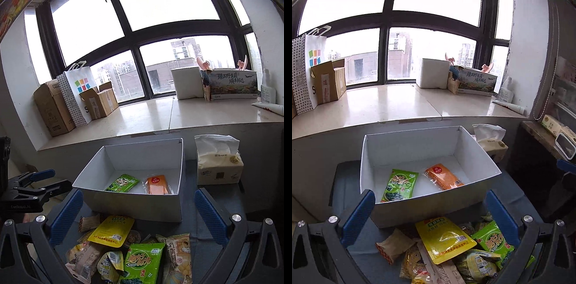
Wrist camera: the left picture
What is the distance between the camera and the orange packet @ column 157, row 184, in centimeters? 39.1 cm.
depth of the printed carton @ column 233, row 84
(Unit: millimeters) 527 mm or so.
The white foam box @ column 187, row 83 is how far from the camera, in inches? I'd say 26.2 in.
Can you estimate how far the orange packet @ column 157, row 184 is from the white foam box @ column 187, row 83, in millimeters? About 569 mm apart.
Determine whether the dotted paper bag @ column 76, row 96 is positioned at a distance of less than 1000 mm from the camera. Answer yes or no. Yes
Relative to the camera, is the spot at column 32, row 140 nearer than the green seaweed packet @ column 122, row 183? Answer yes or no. No
